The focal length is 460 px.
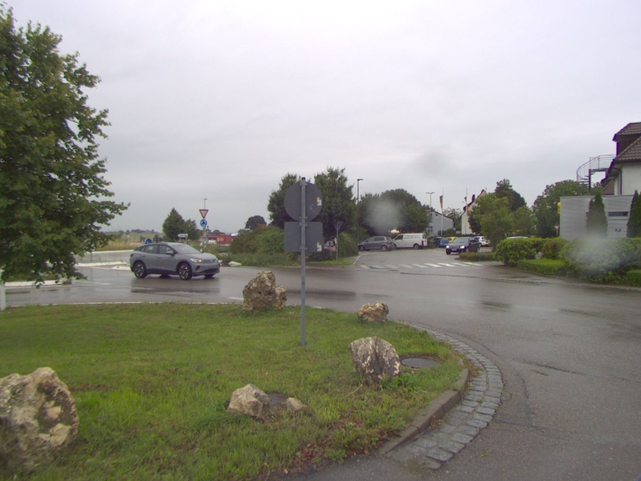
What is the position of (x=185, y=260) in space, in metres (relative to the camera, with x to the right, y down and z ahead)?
(-5.91, 0.85, 19.74)

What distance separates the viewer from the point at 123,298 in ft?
45.5

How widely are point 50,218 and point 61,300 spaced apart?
7143mm

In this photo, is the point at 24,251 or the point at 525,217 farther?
the point at 525,217

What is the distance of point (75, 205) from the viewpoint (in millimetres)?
7672

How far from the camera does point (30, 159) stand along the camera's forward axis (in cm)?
676

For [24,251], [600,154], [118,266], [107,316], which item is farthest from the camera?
[600,154]

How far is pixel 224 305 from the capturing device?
11.4 m

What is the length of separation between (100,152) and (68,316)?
15.0ft

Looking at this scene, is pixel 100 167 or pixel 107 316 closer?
pixel 100 167

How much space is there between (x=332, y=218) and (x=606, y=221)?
16.2m

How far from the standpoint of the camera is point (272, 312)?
10244 mm

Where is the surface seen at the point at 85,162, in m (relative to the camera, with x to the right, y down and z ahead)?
(-4.42, -1.41, 8.37)

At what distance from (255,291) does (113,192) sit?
375 cm

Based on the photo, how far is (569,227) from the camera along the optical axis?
3116 centimetres

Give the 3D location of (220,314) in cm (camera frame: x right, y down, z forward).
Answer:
(-234, 167, 1060)

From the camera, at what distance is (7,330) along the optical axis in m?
8.26

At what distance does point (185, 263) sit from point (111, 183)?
38.1 ft

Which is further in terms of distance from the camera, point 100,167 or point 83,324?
point 83,324

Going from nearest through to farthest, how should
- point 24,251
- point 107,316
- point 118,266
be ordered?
point 24,251, point 107,316, point 118,266

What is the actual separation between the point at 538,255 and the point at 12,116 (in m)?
25.0

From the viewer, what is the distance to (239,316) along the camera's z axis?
10265 millimetres

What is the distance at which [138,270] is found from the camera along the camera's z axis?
21.0m
